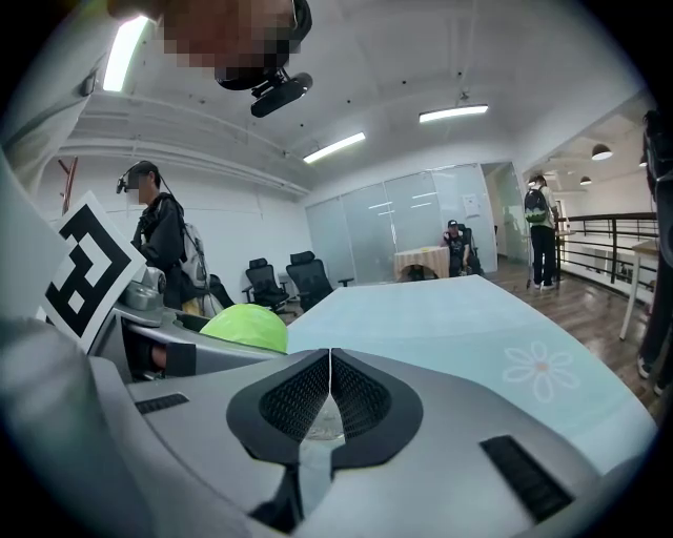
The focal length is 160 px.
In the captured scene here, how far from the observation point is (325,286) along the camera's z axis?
1.964 meters

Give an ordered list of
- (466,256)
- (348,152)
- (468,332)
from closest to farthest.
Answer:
(468,332)
(466,256)
(348,152)

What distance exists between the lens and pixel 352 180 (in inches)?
134.26

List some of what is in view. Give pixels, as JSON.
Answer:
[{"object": "cabbage", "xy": [247, 328]}]

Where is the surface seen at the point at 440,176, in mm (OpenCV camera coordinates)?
(2164, -1925, 2669)

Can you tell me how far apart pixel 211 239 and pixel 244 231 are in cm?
64.0

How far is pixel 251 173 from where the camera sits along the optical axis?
2329mm

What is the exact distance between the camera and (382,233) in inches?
132.52

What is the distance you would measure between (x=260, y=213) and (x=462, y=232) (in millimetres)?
3850

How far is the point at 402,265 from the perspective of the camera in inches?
98.68

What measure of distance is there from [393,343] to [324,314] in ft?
1.063

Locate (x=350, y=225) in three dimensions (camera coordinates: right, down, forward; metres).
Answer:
(0.352, -1.013, 3.623)

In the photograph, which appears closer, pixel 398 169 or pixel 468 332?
pixel 468 332

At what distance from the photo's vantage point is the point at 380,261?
11.427 ft

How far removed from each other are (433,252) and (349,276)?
2074 mm

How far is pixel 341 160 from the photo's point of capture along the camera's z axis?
11.171 ft

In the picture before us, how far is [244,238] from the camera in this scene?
2.673 metres

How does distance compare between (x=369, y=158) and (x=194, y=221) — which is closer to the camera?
(x=194, y=221)
